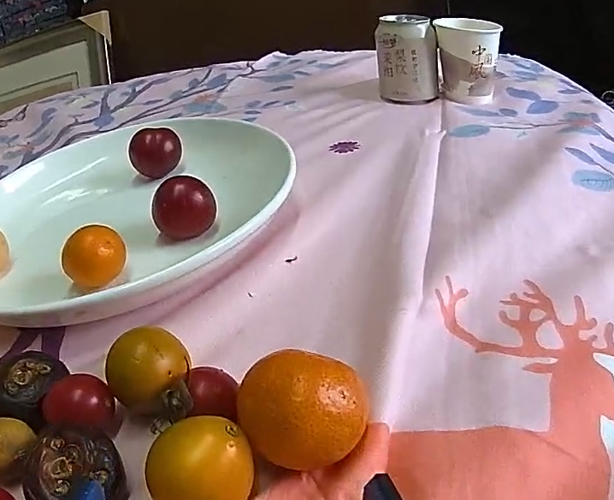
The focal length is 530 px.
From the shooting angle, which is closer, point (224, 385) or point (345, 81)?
point (224, 385)

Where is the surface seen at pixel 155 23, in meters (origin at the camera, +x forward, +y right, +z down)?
(1.261, -0.372, -0.611)

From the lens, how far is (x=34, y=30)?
135.7 centimetres

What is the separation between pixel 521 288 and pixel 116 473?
0.701 feet

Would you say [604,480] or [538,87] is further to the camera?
[538,87]

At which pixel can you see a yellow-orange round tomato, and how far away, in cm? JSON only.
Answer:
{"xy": [199, 470], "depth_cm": 15.3}

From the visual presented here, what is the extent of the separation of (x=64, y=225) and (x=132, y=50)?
1.10 metres

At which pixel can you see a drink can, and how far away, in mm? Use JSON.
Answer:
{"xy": [405, 57], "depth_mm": 513}

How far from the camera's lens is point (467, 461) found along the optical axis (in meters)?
0.17

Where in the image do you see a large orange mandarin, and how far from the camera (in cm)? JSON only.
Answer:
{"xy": [304, 408], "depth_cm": 16.5}

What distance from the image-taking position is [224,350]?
24.4cm

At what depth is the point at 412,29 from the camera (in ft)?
1.64

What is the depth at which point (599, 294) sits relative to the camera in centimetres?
25.2

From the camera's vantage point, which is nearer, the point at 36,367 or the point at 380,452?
the point at 380,452

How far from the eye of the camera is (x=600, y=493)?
157 mm

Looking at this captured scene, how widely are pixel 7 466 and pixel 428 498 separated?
16.4 centimetres

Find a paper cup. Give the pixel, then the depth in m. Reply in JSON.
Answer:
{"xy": [467, 57], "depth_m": 0.496}

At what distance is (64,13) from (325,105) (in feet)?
3.93

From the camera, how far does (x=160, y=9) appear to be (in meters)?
1.25

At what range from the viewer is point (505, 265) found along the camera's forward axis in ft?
0.91

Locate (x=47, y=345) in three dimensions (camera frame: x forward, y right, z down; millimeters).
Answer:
(256, -139, 48)
